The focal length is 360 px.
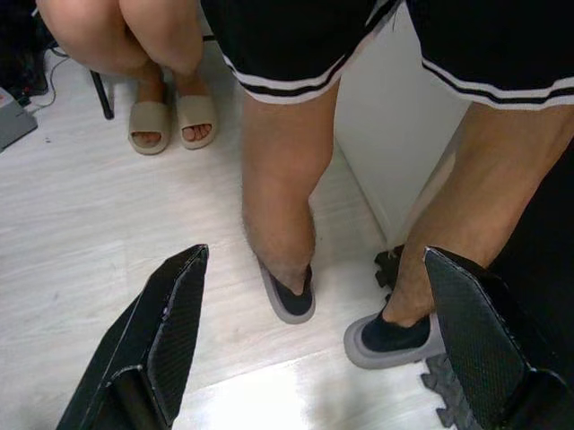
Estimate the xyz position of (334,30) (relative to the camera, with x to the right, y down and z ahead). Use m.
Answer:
(0.030, -0.117, 0.233)

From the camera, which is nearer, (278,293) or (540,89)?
(540,89)

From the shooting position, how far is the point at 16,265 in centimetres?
79.9

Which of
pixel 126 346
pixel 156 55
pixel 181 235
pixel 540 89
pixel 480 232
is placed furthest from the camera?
pixel 181 235

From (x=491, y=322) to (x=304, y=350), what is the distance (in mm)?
694

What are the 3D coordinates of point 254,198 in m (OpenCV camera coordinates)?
(-0.039, -0.016, 0.423)

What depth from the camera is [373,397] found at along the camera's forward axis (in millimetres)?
685

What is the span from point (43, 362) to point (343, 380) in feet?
1.888

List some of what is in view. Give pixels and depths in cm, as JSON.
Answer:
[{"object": "standing person", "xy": [279, 206], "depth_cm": 42.2}]

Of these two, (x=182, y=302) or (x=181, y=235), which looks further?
(x=181, y=235)

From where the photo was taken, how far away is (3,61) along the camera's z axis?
3.099ft

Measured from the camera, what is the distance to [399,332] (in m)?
0.613

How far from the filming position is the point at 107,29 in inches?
25.05

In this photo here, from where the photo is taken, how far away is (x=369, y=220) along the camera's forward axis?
88.0 cm

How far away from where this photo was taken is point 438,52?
24.3cm

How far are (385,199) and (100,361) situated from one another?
75.8cm

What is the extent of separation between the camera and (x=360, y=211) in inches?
35.17

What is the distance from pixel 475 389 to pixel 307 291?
66.4 centimetres
